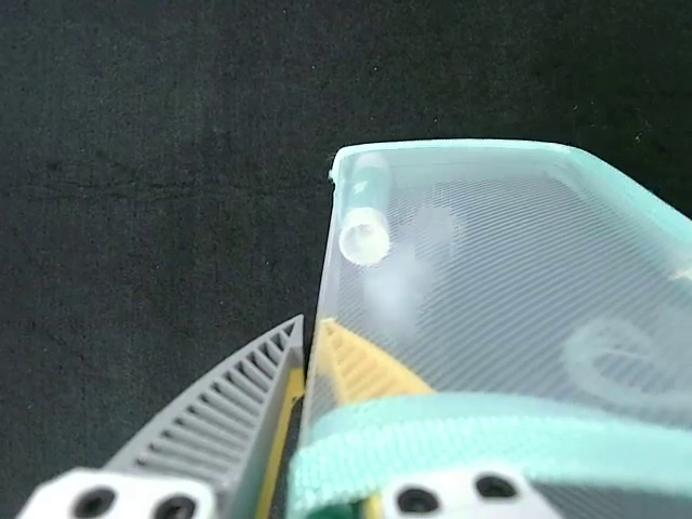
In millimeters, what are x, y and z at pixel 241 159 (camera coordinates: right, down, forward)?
(-45, -46, 241)

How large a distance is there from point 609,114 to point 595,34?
3.8 centimetres

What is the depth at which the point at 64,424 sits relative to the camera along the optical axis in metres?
0.255

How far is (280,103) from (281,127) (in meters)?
0.011

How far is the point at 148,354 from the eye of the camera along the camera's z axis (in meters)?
0.249

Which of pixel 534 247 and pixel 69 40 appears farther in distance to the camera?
pixel 69 40

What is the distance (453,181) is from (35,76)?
0.691ft

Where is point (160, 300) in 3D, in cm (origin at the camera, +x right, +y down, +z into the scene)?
(-8.7, 2.3, 24.7)

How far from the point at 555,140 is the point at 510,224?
75 millimetres

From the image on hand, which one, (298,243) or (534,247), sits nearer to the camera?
(534,247)

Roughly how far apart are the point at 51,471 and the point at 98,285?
10.2 cm

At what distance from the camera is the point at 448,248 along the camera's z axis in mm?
190

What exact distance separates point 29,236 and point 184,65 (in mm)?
116

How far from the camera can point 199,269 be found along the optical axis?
245 mm

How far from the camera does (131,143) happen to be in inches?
9.60

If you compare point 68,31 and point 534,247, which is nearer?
point 534,247

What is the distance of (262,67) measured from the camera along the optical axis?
0.238 m

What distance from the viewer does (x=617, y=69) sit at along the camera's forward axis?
232 millimetres

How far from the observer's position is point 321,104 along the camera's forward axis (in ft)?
0.778

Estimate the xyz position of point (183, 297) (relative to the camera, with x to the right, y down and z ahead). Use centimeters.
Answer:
(-7.6, 2.2, 24.7)

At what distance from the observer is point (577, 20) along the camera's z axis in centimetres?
23.1
